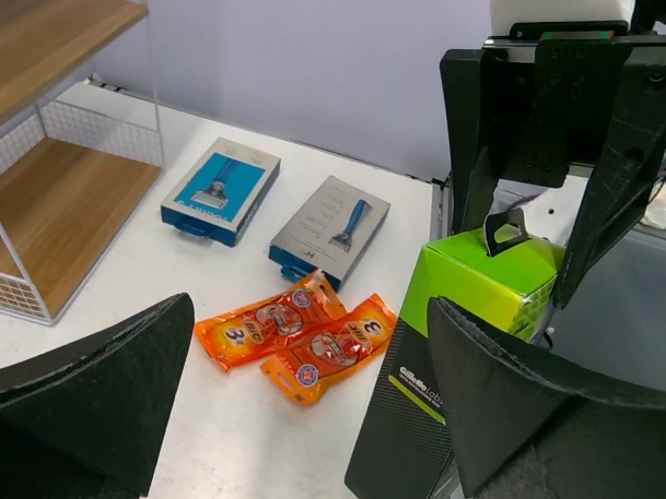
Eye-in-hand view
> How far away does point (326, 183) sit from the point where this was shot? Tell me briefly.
Maybe 695mm.
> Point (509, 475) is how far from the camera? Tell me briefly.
Maybe 85mm.
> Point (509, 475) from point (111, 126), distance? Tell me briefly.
805mm or so.
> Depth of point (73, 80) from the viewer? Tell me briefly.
Close to 793mm.
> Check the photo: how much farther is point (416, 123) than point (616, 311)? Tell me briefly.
Looks like 128mm.
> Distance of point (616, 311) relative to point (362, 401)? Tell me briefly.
Close to 463mm.
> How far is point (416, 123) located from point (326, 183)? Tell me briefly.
~244mm
